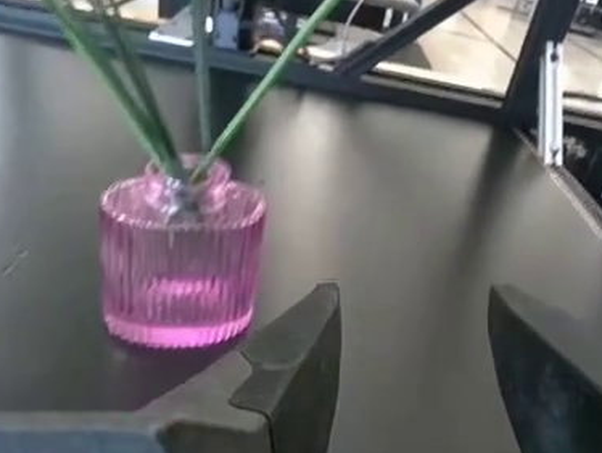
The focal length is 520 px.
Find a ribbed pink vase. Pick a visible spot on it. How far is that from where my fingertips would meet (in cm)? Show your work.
Where the fingertips would meet: pixel (418, 306), depth: about 11.0 cm
Ribbed pink vase: pixel (181, 231), depth: about 20.8 cm
Forward = object depth - fingertip depth = 20.8 - 11.0 = 9.8 cm
Right of the fingertips: about -8.6 cm
Down from the fingertips: about -1.2 cm
Straight-line distance = sqrt(forward^2 + right^2 + down^2) = sqrt(9.8^2 + (-8.6)^2 + (-1.2)^2) = 13.1 cm
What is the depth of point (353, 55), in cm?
60.8
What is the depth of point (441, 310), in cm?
30.8
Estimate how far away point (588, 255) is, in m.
0.404
